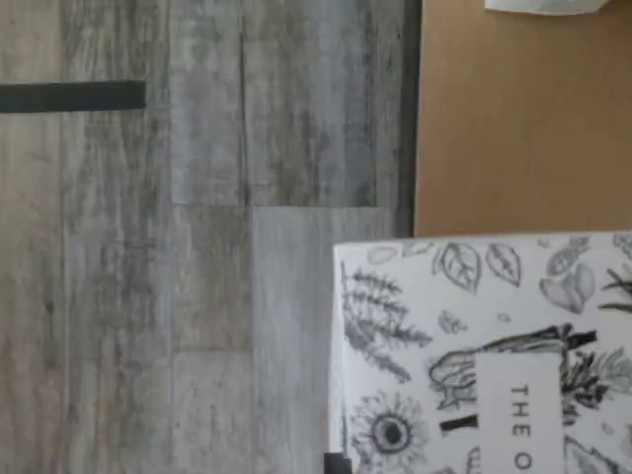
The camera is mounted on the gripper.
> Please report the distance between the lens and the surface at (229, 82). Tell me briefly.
Along the camera's viewing axis, the surface at (229, 82) is 387 mm out.
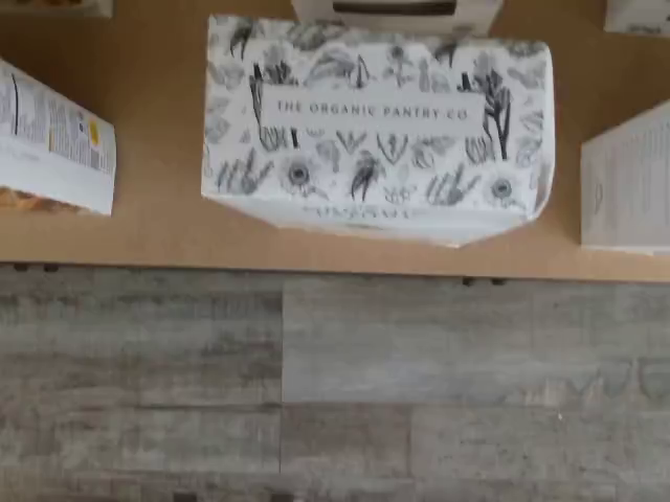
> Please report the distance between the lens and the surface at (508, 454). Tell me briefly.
Along the camera's viewing axis, the surface at (508, 454) is 466 mm out.
